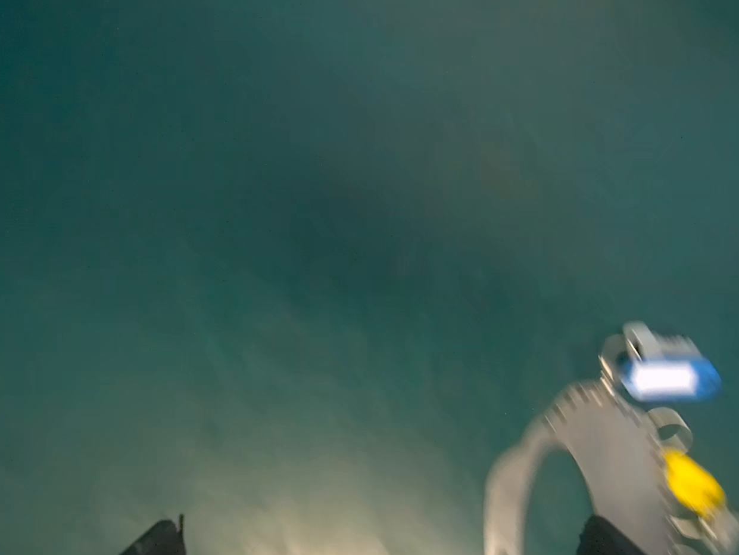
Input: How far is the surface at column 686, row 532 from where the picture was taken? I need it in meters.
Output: 0.228 m
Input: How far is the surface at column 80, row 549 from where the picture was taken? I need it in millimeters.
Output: 181 mm
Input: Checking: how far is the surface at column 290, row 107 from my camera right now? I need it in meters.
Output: 0.224 m
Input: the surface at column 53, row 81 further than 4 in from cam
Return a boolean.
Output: true
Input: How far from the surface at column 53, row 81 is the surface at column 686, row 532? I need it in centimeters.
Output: 41.9 cm
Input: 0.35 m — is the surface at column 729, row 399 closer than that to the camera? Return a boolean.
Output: true
